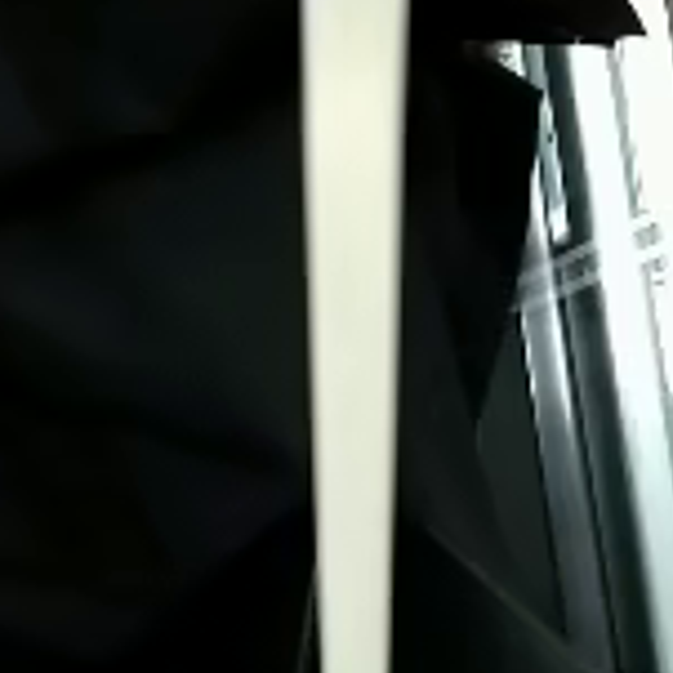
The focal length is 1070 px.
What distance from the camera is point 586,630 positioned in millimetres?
312

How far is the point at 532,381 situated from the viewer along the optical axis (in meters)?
0.318

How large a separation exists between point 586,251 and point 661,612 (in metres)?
0.110

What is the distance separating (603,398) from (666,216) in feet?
0.199

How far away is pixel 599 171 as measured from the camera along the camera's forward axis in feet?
1.085

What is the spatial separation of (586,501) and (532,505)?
0.055 ft

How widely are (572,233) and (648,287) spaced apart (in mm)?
28

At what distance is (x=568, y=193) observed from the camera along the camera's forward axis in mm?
329

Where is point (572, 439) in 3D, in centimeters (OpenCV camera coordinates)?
(7.0, 3.1, 32.0)

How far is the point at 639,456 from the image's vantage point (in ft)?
1.051

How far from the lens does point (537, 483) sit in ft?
1.036

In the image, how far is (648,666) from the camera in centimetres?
31.2

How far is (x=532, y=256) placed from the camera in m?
0.325

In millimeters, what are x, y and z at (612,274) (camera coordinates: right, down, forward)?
(84, -19, 328)

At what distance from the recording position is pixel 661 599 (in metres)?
0.315

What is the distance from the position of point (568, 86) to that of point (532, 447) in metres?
0.110

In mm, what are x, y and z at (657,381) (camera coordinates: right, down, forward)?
(97, 13, 324)
